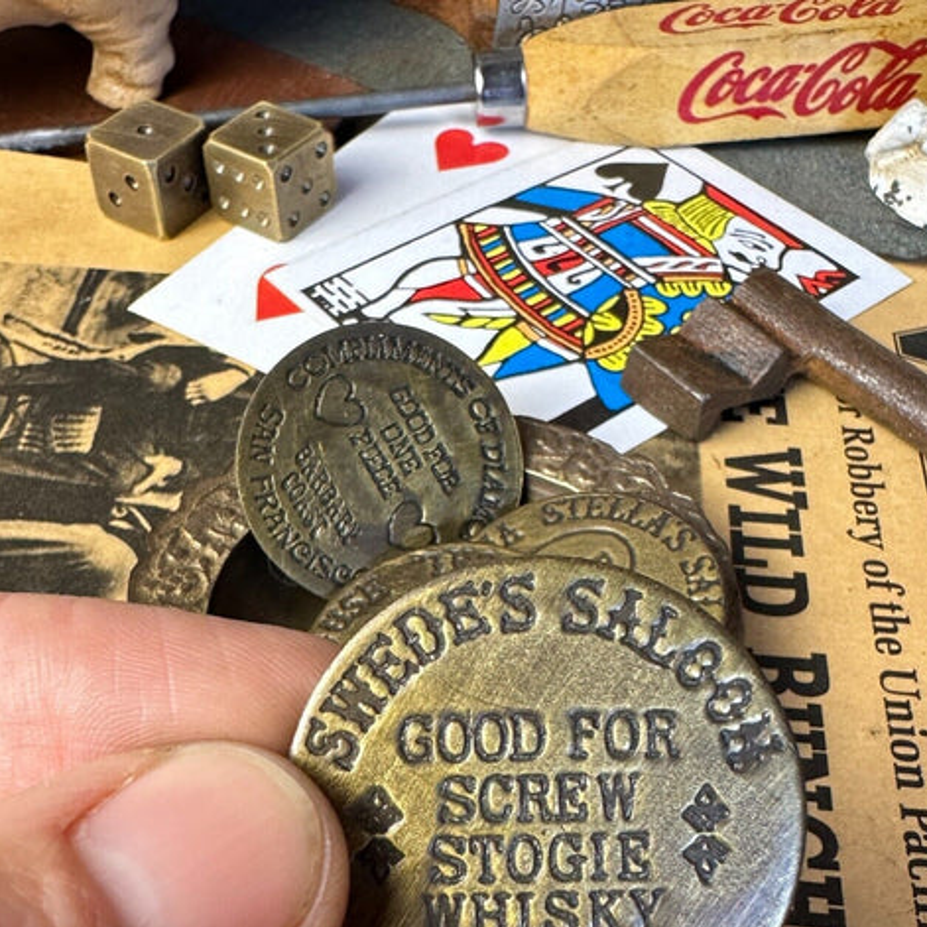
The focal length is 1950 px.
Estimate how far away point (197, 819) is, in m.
0.171
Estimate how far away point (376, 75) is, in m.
0.305
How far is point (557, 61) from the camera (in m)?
0.277
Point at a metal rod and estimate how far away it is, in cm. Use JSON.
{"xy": [227, 113], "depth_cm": 28.2}
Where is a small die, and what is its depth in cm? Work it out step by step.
Location: (150, 168)
Edge pixels: (128, 107), (172, 235)
Span in the image = √((172 - 128)² + (235 - 107)²) = 135 px
Real span ≈ 1.8 cm
Distance = focal length · real span / span in the image = 1950 · 1.8 / 135 = 26.0 cm
